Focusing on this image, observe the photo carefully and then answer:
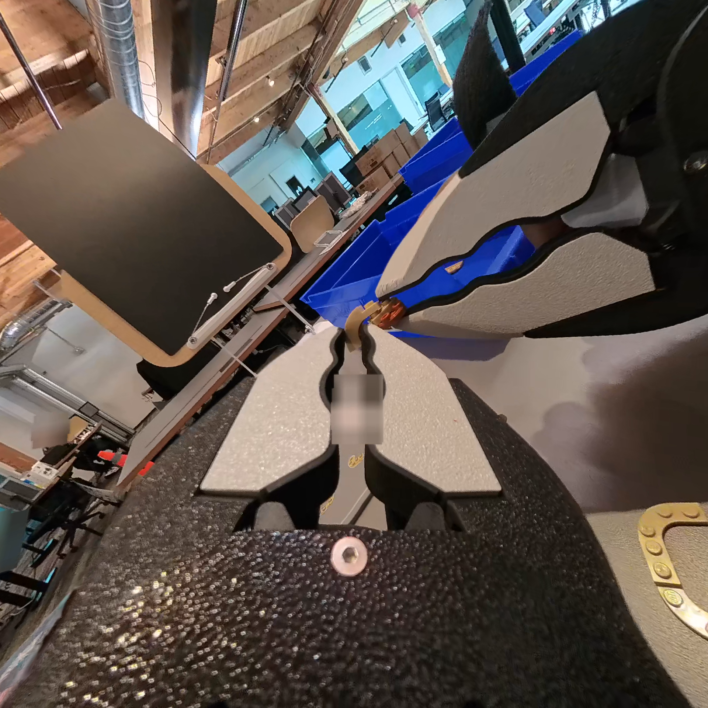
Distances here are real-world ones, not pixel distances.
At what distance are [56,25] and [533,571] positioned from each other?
4.24 meters

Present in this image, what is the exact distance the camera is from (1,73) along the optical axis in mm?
2209

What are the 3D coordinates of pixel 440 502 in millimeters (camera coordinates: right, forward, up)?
(18, 62, -31)

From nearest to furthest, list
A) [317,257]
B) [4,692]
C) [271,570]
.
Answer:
[271,570]
[4,692]
[317,257]

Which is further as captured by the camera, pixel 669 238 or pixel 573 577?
pixel 669 238

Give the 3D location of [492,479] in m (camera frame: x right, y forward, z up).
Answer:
(0.030, 0.065, -0.028)

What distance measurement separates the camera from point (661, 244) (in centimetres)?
9.6

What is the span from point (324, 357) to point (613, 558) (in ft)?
0.52

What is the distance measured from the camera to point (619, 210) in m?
0.11

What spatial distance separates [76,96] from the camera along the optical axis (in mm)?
3253

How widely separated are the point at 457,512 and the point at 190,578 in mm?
48

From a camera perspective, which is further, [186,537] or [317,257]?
[317,257]

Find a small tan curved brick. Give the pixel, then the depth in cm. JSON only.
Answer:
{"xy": [353, 325], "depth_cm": 13.7}

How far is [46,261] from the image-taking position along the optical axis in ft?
15.97

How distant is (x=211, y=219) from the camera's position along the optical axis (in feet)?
1.79

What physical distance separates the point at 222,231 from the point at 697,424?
632mm

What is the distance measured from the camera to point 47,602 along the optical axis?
300.7 centimetres

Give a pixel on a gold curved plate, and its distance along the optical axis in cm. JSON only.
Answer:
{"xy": [663, 563], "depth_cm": 11.9}

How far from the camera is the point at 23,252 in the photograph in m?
4.49
